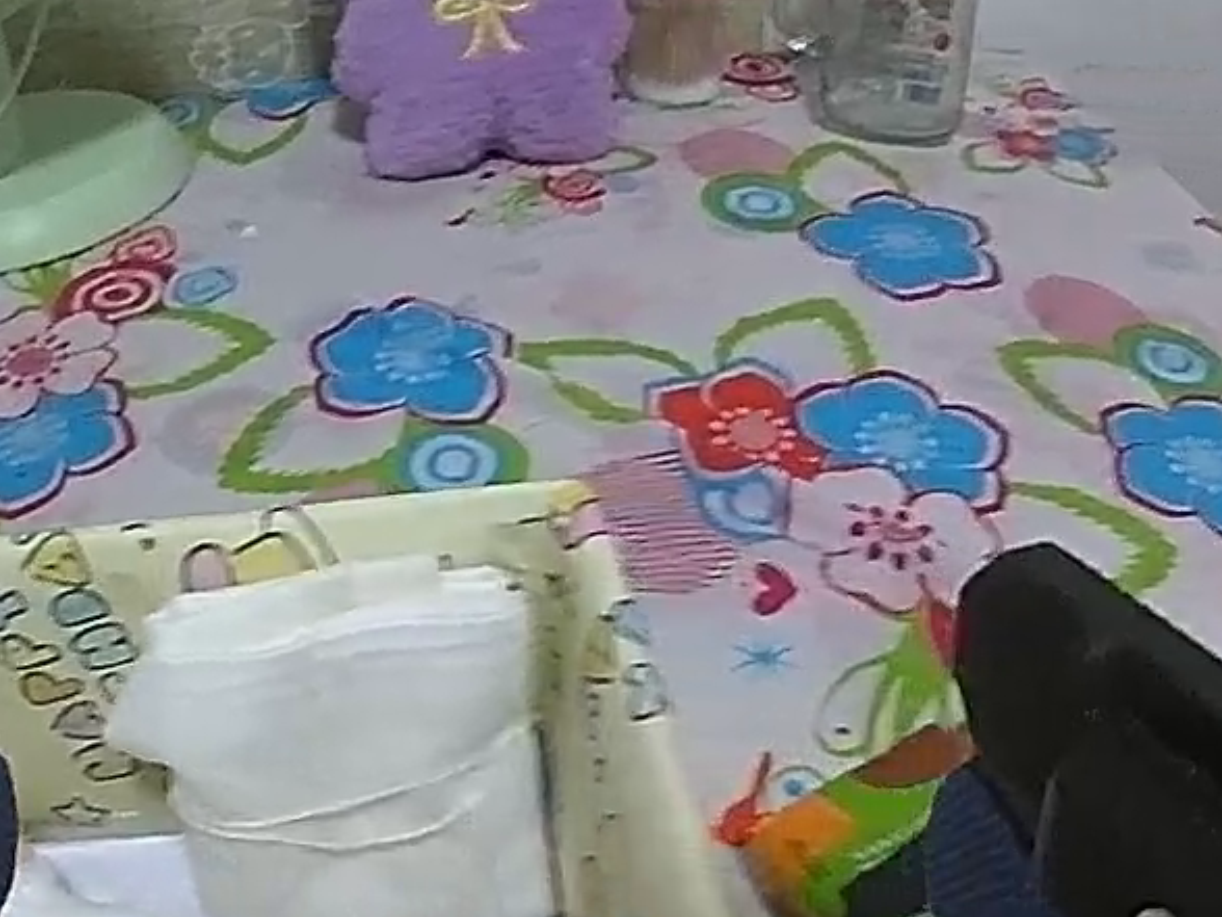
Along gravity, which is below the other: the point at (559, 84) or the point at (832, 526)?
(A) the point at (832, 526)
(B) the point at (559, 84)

A

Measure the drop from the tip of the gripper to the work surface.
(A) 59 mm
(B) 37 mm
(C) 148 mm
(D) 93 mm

C

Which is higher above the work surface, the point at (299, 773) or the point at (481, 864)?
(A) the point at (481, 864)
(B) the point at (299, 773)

B

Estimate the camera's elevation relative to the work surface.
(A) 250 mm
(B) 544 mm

A

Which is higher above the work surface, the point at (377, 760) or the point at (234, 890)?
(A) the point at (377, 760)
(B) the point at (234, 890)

A

